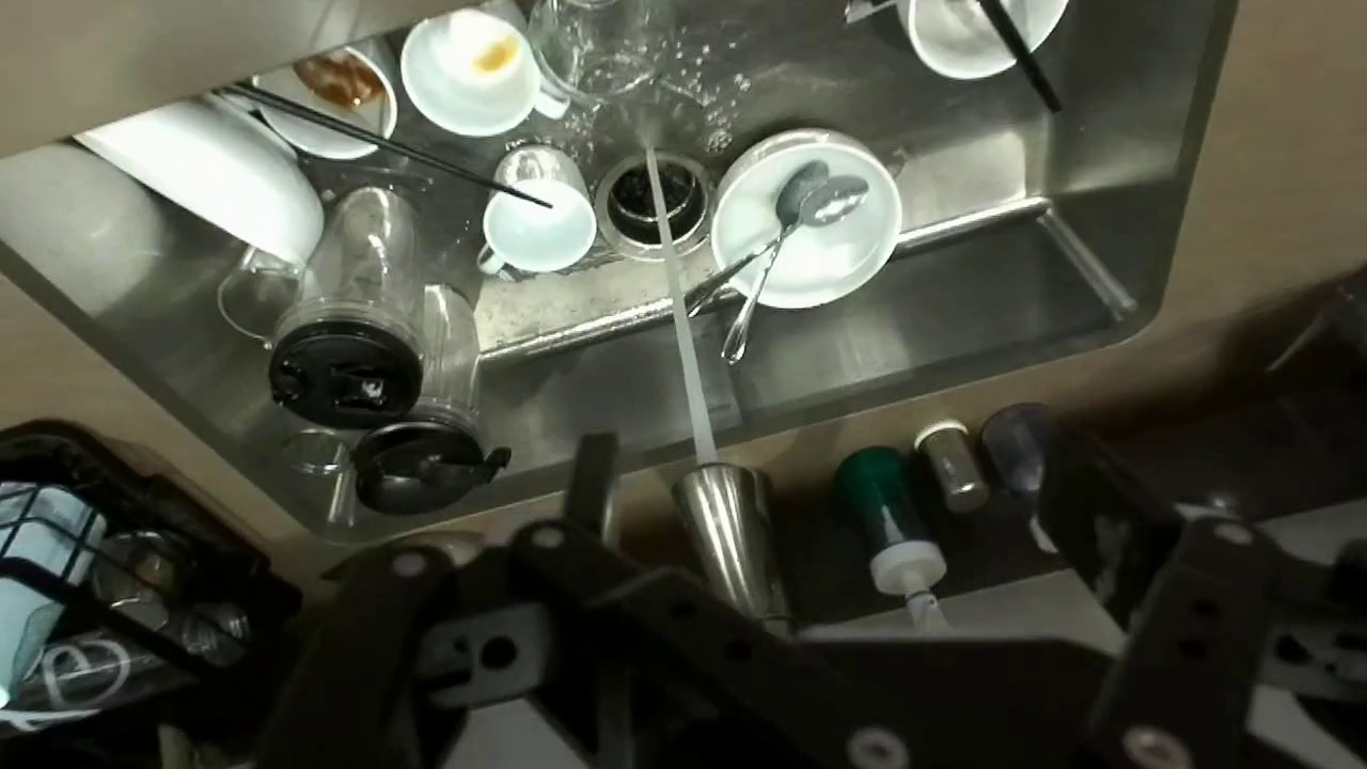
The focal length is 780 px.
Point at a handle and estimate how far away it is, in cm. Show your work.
Pixel: (733, 348)
Edge pixels: (728, 362), (782, 232)
Apparent size = sqrt((782 - 728)^2 + (362 - 232)^2) = 141 px
Real size ≈ 12.2 cm
Depth = focal length * real size / apparent size = 780 * 12.2 / 141 = 67.5 cm
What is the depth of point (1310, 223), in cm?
51.3
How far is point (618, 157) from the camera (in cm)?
62.7
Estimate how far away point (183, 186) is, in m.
0.579
